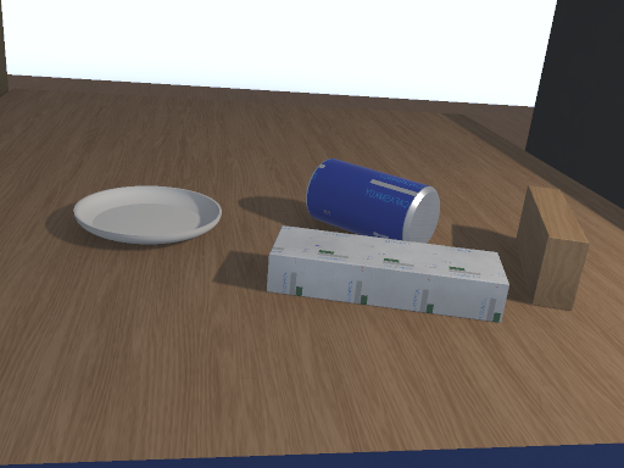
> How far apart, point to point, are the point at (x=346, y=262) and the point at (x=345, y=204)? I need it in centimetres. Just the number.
13.2
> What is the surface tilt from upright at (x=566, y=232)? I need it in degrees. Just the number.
90
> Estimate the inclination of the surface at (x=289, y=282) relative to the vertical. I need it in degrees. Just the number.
0
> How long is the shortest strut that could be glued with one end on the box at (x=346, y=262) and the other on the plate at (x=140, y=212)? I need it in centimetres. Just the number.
7.2
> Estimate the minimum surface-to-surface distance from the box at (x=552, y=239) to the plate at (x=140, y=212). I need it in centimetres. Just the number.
28.8
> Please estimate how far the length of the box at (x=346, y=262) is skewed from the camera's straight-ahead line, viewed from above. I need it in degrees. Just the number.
85
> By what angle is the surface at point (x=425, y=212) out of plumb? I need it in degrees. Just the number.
0
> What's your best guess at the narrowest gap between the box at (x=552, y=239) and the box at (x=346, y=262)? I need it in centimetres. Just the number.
3.2
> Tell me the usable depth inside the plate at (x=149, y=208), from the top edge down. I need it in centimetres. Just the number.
1.4
